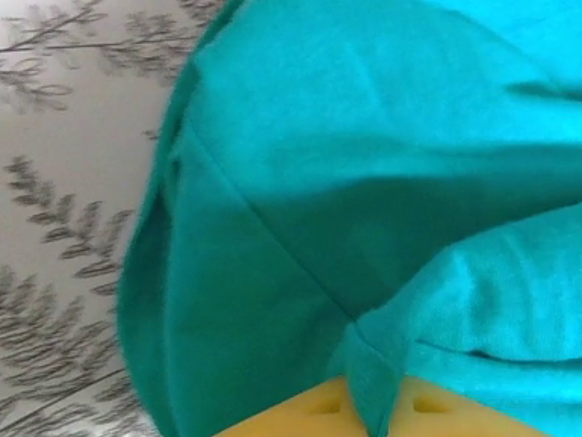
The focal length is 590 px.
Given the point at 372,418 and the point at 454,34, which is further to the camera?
the point at 454,34

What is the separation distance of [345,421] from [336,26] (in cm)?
8.9

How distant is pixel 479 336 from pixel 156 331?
0.070 meters

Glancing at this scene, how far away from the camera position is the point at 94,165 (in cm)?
13.9

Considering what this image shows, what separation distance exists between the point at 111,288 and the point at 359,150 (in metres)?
0.064

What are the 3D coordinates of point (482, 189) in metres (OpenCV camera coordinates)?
(0.046, -0.007, 0.137)

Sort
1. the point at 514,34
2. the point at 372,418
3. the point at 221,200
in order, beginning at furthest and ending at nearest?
the point at 514,34, the point at 221,200, the point at 372,418

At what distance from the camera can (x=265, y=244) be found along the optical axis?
12.9 cm

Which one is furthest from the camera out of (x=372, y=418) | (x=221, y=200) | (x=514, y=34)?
(x=514, y=34)

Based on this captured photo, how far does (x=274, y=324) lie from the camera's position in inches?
4.96

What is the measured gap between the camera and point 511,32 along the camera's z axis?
6.60 inches

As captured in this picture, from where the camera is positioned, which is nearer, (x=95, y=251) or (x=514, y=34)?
(x=95, y=251)

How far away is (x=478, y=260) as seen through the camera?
11.3 centimetres

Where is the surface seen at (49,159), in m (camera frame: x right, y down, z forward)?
(-0.052, -0.013, 0.136)

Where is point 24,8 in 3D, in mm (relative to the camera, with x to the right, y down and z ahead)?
(-58, -47, 135)

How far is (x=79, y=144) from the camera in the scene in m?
0.138

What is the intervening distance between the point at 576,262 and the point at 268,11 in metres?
0.085

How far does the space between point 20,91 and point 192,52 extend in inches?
1.53

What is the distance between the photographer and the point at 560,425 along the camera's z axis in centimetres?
11.5

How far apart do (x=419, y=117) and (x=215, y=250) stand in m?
0.055

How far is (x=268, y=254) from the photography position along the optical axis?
12.9cm

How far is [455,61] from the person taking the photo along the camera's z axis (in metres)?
0.136

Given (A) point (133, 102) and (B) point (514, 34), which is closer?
(A) point (133, 102)
